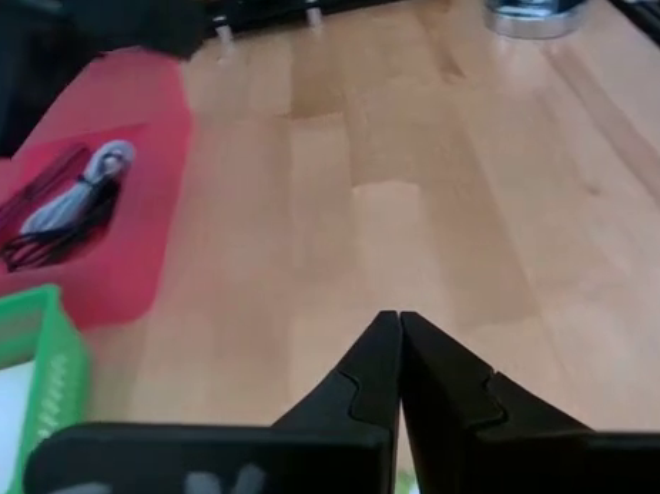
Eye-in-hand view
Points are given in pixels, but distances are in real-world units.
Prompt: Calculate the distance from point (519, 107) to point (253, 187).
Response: 0.229 metres

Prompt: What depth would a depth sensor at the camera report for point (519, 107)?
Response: 0.379 metres

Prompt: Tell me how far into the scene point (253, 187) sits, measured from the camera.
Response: 0.368 metres

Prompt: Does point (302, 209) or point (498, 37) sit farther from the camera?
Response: point (498, 37)

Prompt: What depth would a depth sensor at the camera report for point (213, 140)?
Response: 0.421 metres

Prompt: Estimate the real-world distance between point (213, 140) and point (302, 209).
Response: 0.136 metres

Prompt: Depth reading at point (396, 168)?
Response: 0.354 metres

